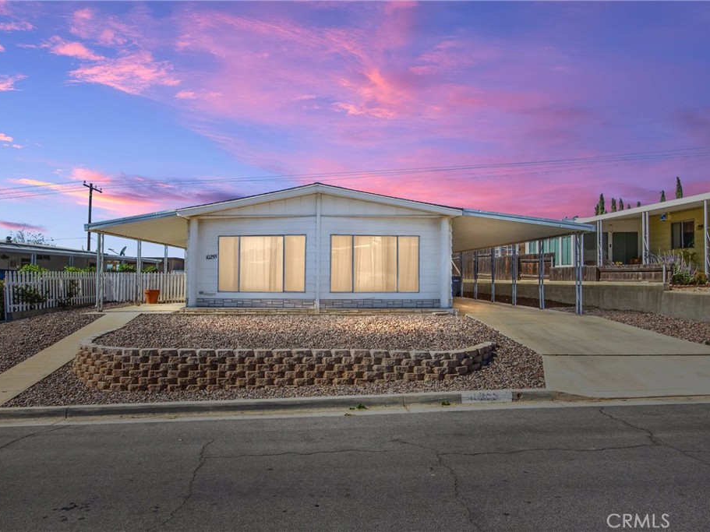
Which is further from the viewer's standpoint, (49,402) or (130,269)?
(130,269)

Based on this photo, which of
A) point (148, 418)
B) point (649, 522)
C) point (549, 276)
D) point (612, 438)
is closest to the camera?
point (649, 522)

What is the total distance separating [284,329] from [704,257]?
17.4 m

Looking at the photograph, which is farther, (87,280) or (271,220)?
(87,280)

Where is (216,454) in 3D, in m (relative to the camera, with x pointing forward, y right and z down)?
(5.67, -1.52, 2.06)

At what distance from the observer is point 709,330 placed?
12.5 meters

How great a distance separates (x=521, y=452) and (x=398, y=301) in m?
10.1

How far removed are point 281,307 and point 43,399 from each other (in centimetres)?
796

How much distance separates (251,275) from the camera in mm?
15832

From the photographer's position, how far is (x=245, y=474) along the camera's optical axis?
5076 mm

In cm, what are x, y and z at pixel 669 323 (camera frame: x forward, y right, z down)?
(1362, 801, 147)

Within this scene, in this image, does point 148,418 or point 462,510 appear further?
point 148,418

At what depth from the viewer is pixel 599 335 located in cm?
1227

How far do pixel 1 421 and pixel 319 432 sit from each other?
4839mm

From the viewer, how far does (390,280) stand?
15779 millimetres

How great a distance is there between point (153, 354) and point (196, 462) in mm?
3996

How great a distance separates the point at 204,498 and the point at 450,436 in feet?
9.87

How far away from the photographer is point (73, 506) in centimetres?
438

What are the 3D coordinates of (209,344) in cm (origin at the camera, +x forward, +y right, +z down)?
(976, -274, 148)

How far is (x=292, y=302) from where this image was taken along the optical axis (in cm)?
1559

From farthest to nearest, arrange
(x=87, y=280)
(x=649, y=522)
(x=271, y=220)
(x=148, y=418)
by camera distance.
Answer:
(x=87, y=280) > (x=271, y=220) > (x=148, y=418) > (x=649, y=522)

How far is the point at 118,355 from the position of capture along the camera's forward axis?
29.6 ft

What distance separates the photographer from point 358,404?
7.89 meters
